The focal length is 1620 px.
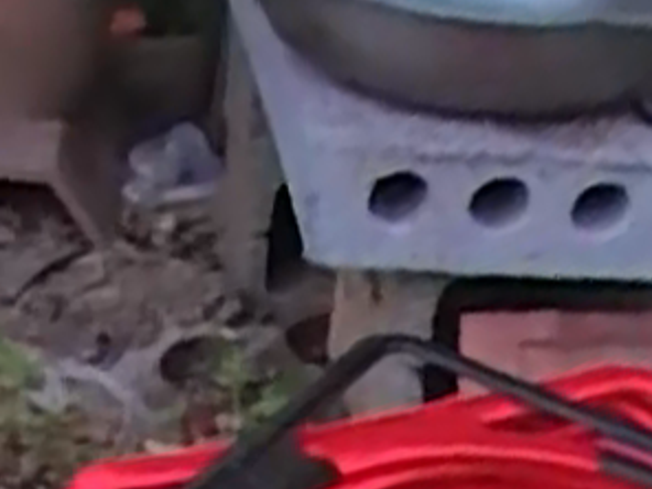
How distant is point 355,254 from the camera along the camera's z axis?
3.169 ft

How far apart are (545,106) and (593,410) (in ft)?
0.86

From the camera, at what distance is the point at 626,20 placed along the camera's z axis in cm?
98.8

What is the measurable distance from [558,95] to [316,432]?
363mm

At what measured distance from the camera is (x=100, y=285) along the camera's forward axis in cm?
170.9

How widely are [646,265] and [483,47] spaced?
169mm

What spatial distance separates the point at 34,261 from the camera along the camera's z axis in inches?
67.71

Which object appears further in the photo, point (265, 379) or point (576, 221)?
point (265, 379)

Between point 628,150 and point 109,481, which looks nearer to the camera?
point 109,481

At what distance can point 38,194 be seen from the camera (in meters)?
1.75

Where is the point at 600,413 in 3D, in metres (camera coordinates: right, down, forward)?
(0.134, 0.083, 0.806)

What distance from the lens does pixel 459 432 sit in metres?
0.76

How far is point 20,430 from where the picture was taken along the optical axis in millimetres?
1204

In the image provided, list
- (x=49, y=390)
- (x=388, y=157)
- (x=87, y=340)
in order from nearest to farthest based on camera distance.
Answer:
(x=388, y=157) < (x=49, y=390) < (x=87, y=340)

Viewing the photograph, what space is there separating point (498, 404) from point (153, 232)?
1010 mm

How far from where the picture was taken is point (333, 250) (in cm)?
96.3

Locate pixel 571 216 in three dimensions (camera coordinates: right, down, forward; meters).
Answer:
(0.145, -0.016, 0.975)

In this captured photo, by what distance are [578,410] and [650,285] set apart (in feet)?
0.80

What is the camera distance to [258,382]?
1.32 m

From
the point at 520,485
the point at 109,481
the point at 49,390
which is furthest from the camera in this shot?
the point at 49,390

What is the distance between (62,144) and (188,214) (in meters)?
0.27

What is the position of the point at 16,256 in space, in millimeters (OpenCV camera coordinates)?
(-336, 13, 1742)

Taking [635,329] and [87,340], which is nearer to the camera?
[635,329]
